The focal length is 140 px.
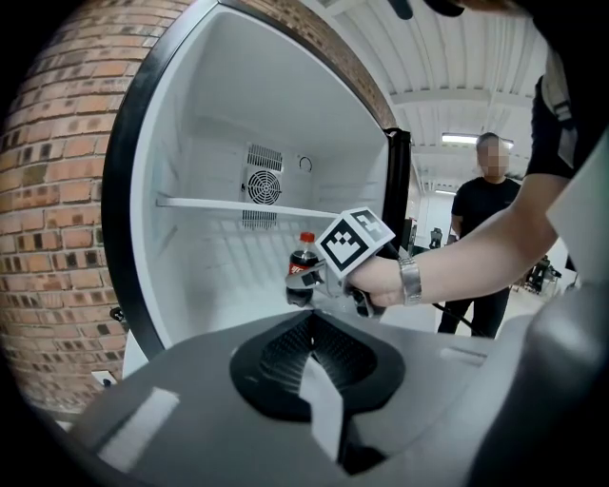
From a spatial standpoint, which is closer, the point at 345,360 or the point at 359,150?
the point at 345,360

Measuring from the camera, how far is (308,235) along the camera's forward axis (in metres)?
0.284

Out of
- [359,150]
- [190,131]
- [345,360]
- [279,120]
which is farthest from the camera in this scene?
[359,150]

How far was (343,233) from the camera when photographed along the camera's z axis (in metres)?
0.186

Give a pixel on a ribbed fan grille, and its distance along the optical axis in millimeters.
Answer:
(265,185), 304 millimeters

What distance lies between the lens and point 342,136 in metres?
0.276

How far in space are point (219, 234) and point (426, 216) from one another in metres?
5.839

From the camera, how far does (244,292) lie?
324 mm

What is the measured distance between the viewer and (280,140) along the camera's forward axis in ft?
0.995

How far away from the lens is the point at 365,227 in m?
0.181

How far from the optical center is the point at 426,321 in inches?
13.12

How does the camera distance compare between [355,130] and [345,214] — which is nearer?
[345,214]

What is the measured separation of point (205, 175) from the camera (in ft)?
0.734

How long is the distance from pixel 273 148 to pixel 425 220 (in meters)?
5.695

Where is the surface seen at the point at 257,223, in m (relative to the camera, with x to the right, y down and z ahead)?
(-0.120, -0.045, 0.330)

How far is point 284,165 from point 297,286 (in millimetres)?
294

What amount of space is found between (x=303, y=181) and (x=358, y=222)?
26.4cm

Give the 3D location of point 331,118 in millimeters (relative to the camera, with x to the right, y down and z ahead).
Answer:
(45, -233, 219)
